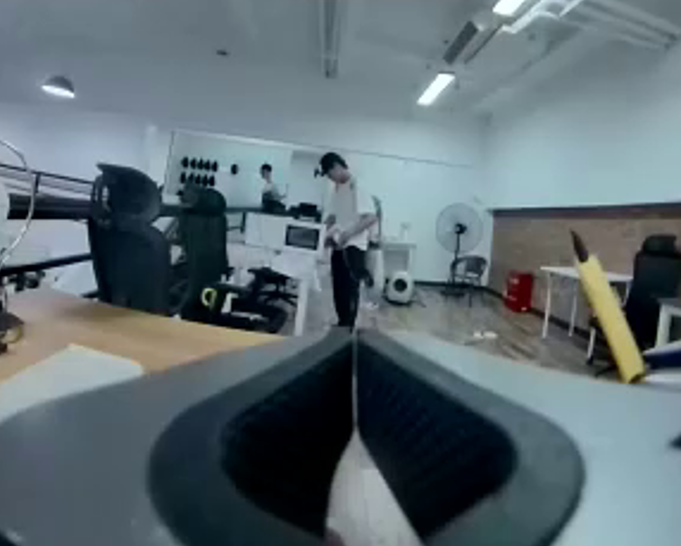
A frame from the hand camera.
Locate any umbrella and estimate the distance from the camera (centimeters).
No umbrella visible
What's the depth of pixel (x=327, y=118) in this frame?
521cm
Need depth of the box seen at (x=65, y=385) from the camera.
46cm
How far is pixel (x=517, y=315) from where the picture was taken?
446cm
